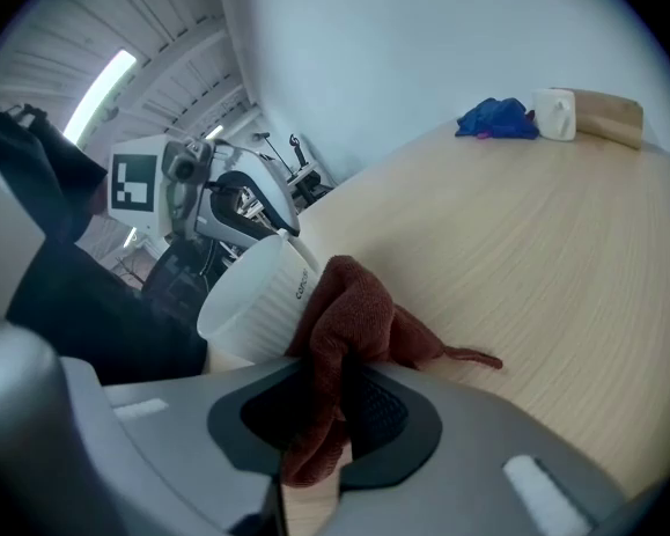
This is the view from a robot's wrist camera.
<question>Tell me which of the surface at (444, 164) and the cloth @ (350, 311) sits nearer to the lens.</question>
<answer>cloth @ (350, 311)</answer>
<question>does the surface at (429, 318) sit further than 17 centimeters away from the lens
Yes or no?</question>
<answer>no</answer>
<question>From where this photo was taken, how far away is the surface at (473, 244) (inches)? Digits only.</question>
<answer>5.7</answer>
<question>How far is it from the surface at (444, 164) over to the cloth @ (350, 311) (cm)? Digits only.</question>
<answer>34.4</answer>
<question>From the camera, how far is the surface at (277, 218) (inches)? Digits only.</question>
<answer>6.1</answer>
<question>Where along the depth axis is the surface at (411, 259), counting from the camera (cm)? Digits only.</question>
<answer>17.8</answer>
